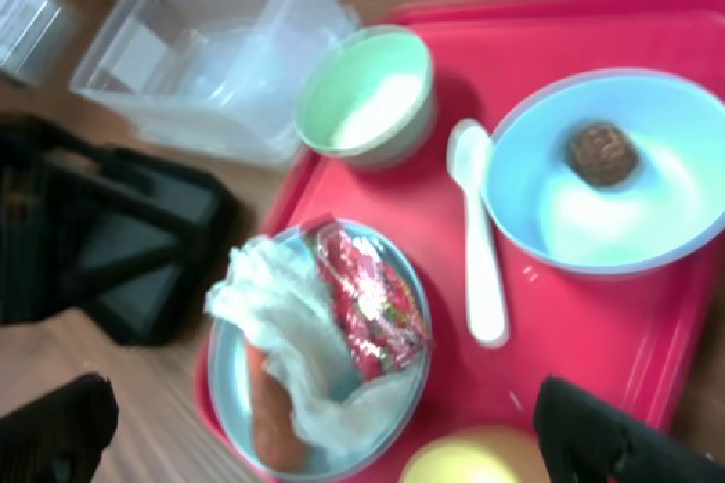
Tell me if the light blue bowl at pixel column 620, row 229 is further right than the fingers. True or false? true
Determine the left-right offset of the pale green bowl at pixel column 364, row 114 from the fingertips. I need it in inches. Maybe 1.4in right.
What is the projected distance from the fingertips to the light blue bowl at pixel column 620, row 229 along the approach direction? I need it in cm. Around 16.7cm forward.
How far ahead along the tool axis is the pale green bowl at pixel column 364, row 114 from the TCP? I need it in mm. Roughly 336mm ahead of the tips.
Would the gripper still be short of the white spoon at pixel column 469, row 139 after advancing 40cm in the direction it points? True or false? false
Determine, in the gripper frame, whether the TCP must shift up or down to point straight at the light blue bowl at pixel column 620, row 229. Shift down.
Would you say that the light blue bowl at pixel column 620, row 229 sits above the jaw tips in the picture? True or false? True.
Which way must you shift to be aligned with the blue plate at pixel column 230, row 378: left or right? Going by the photo, left.
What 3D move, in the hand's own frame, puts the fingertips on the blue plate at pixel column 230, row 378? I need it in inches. Move the gripper 3.0in left, 7.3in down and 8.1in forward.
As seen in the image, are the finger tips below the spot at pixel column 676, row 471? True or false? False.
